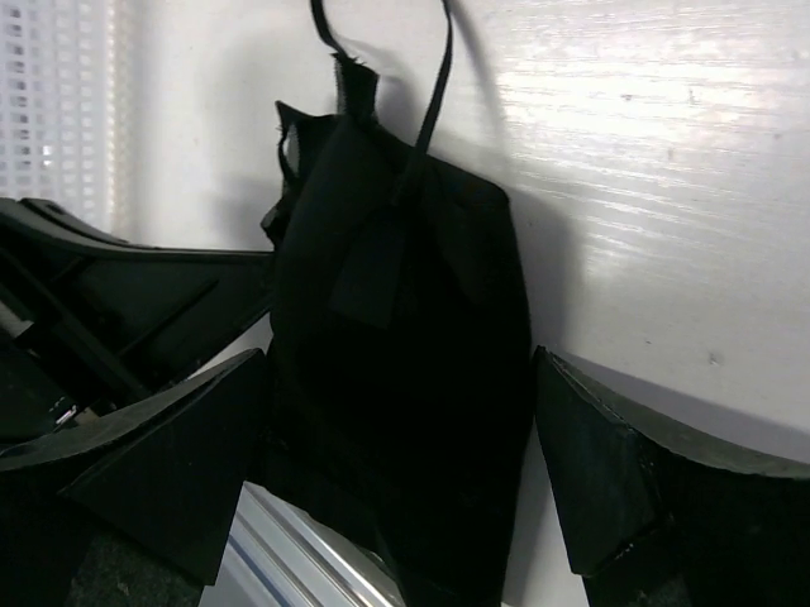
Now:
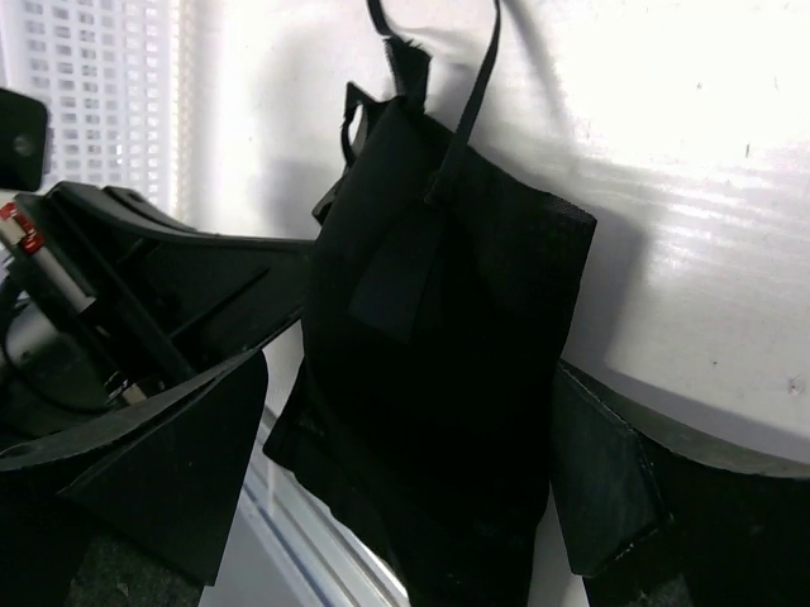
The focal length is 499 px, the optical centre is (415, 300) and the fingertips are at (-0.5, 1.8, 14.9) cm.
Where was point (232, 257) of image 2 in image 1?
[176, 271]
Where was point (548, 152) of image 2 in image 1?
[494, 156]
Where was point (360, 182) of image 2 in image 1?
[323, 189]
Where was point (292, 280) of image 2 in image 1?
[243, 291]
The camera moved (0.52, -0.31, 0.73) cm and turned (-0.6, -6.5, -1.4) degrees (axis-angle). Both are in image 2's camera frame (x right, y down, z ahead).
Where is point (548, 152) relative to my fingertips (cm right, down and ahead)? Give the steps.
Match in image 1: (494, 156)
Lens distortion: small, but the point shifts too little to triangulate reliably
Estimated depth ≈ 14.1 cm
Right of the camera = (x - centre x) × depth / focal length = (548 - 415) × 14.1 / 499 = 3.8 cm
Down from the camera = (y - centre y) × depth / focal length = (152 - 300) × 14.1 / 499 = -4.2 cm
From the fingertips = (right, down, depth) - fingertips = (3.8, -4.2, 14.1) - (-0.5, 1.8, 14.9) = (4.3, -6.0, -0.8) cm
Between the fingers? no
